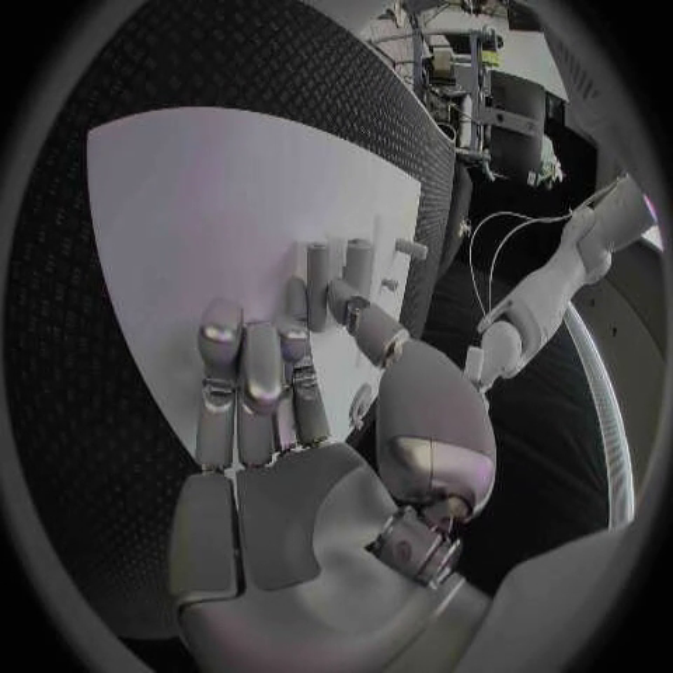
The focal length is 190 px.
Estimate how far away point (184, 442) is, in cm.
9.7
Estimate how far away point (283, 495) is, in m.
0.061
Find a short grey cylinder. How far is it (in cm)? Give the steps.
Position in the image: (358, 267)
Edges: (345, 266), (372, 269)
Size in the image = √((372 - 345)² + (269 - 266)²) = 27 px
Physical size ≈ 2.2 cm
Depth = focal length × physical size / size in the image = 190 × 2.2 / 27 = 15.5 cm
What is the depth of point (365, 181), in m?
0.155
